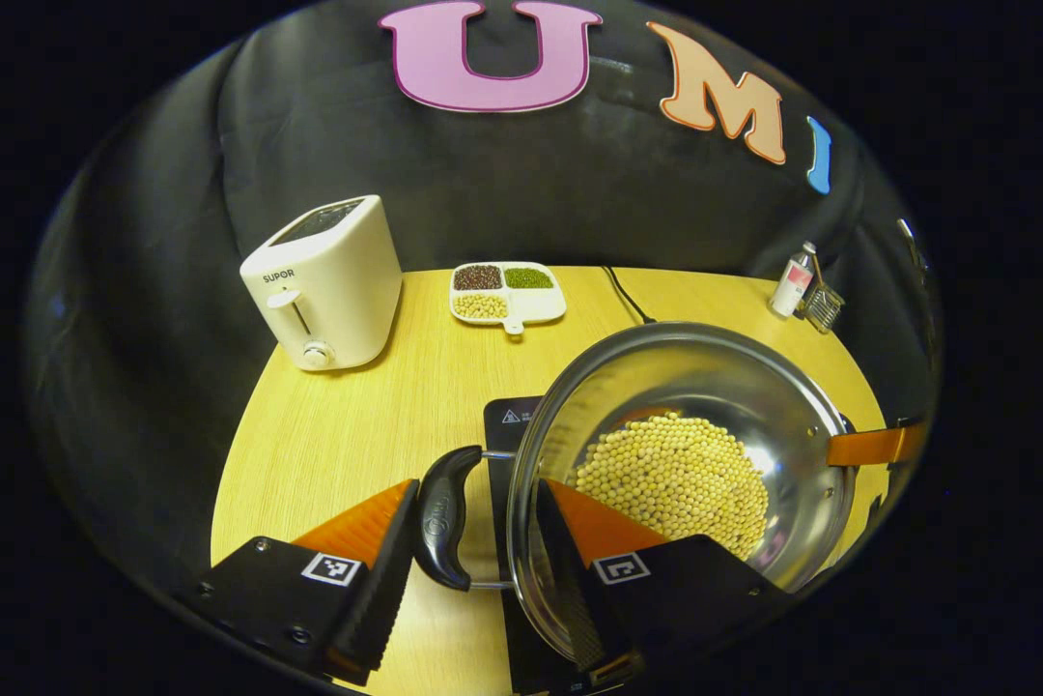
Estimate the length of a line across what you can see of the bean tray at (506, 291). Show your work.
Real size ≈ 15.3 cm
Opposite edges: (449, 299), (564, 299)
Apparent size = 564 − 449 = 115 px
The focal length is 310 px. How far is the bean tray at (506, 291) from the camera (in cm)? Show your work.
Distance from the camera = focal length × real size / apparent size = 310 × 15.3 / 115 = 41.2 cm
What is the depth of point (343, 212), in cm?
31.2
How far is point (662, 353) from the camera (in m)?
0.171
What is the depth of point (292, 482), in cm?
22.5
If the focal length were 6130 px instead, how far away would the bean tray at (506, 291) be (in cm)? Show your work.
Distance from the camera = focal length × real size / apparent size = 6130 × 15.3 / 115 = 815.6 cm
